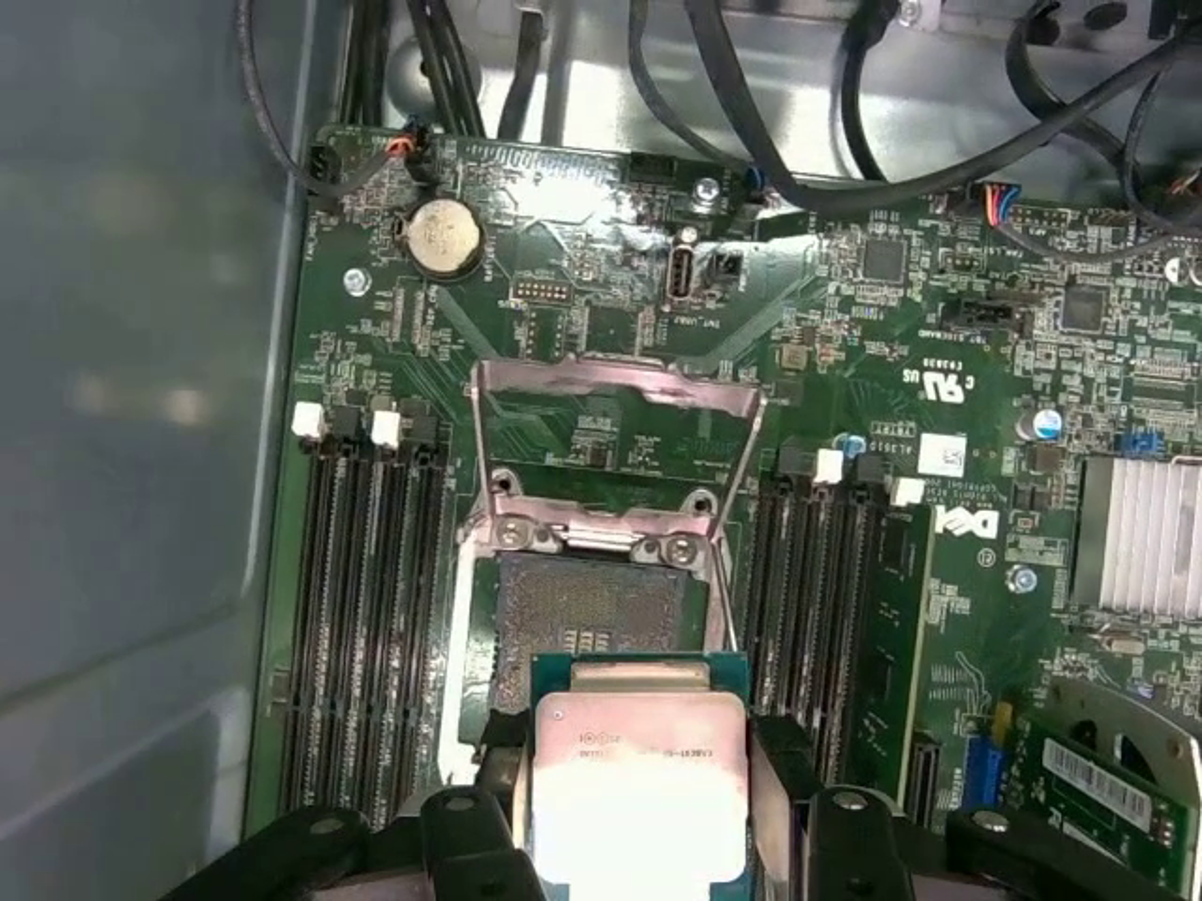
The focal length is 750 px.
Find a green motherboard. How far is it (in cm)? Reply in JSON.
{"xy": [611, 336], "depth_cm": 21.0}
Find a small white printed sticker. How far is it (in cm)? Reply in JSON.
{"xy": [941, 451], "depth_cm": 21.1}
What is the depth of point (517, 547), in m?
0.203
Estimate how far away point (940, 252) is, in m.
0.211
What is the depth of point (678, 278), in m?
0.200
